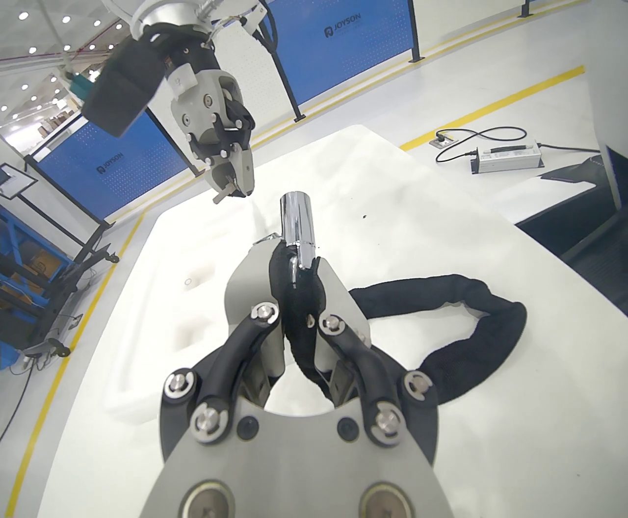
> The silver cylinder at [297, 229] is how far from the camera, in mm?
124mm
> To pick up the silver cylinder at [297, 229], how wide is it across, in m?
0.017m
